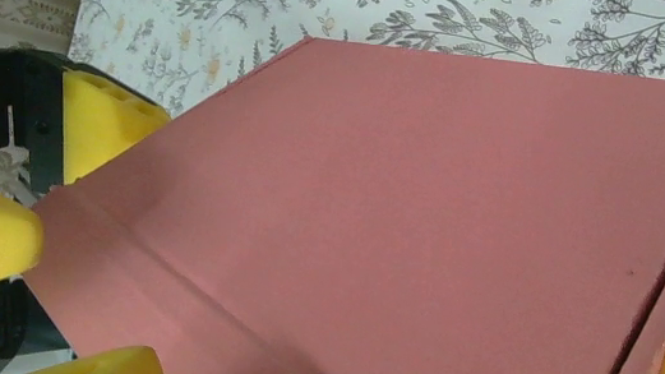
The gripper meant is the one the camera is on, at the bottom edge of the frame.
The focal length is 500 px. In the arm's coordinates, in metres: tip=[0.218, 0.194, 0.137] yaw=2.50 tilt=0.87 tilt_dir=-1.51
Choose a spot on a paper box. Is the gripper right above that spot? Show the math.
Paper box: at (396, 266)
Where the gripper would land: (410, 367)
Gap right in the image: about -0.009 m
Gap up in the image: about 0.019 m
Image right, in the arm's axes = (cos(yaw), sin(yaw)) = (cos(2.50), sin(2.50)) = (-0.801, 0.598)
Image up, in the arm's axes = (-sin(yaw), cos(yaw)) = (-0.598, -0.801)
Move = gap right * image right + gap up * image up = -0.009 * (-0.801, 0.598) + 0.019 * (-0.598, -0.801) = (-0.004, -0.021) m
Target = tip + move = (0.218, 0.194) + (-0.004, -0.021) = (0.214, 0.173) m
Distance to move = sqrt((-0.004)^2 + (-0.021)^2) = 0.021 m
Lined up (within 0.02 m)? 0.021 >= 0.02, so no
